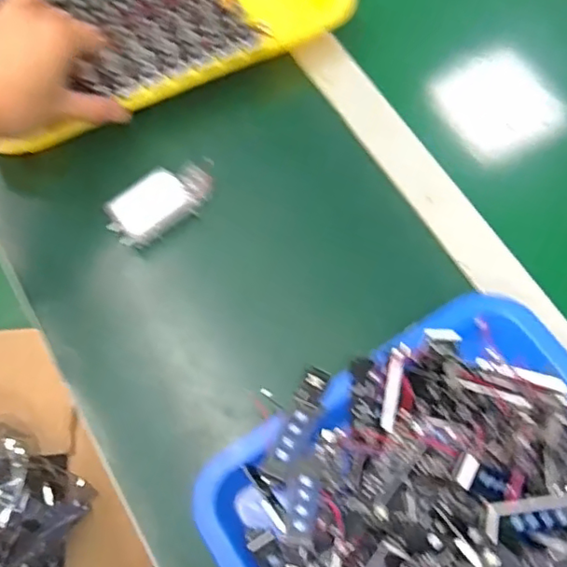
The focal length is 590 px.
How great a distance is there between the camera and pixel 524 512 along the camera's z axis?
0.982 feet

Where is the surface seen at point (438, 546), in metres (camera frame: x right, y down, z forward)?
(0.088, 0.150, 0.317)

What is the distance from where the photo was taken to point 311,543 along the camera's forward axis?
1.076 feet

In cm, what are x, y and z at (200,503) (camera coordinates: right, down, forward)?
(-5.3, 14.1, 35.5)

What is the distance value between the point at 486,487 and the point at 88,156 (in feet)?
1.359

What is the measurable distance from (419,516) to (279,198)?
0.345 m

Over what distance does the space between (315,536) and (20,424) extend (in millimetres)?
495

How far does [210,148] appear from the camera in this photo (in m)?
0.564

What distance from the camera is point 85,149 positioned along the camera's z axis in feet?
1.716

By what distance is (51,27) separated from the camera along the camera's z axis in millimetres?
404

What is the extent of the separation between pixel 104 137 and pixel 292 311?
248mm

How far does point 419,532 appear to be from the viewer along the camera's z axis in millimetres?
326

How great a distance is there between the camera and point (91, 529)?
67.3 cm

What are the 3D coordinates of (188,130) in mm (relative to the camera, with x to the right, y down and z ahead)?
(-87, -133, 558)

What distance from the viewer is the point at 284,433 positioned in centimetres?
36.6

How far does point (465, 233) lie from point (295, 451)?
0.222 meters

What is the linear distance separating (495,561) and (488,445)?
0.067 metres

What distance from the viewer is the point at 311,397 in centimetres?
38.1
